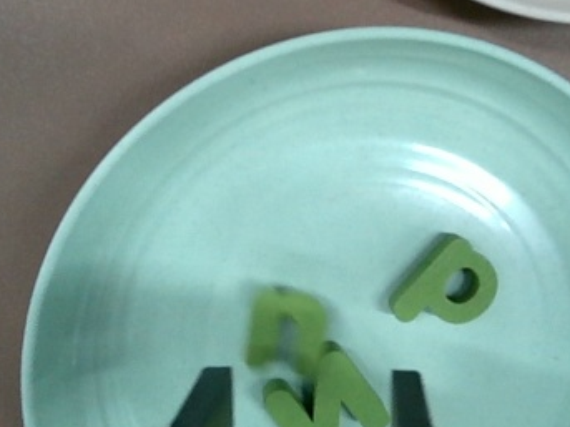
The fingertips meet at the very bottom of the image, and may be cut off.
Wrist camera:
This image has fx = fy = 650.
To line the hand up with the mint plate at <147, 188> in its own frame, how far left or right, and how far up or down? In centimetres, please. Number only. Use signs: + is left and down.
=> [4.7, -5.8]
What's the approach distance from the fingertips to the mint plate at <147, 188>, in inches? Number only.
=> 0.9
